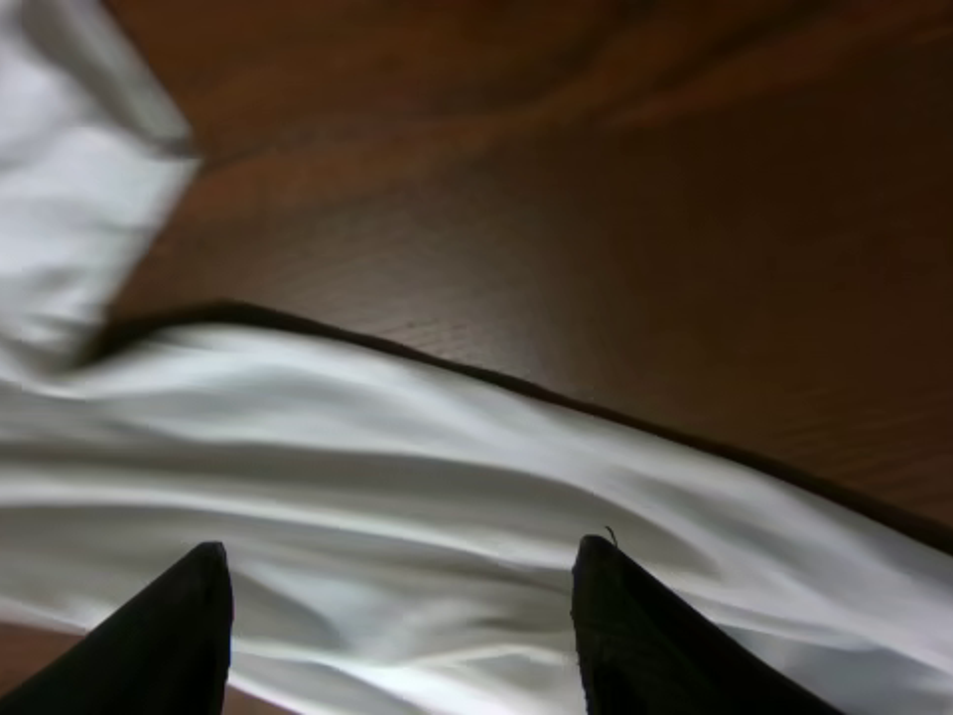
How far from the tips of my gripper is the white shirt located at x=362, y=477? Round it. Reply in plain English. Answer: The Euclidean distance from the gripper fingertips to the white shirt located at x=362, y=477 is 0.15 meters.
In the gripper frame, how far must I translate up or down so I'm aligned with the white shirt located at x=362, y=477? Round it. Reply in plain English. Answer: The up/down offset of the white shirt located at x=362, y=477 from the tool axis, in the end effector's frame, is 0.07 meters down.
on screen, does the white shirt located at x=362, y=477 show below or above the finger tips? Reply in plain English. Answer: In the picture, the white shirt located at x=362, y=477 is above the finger tips.
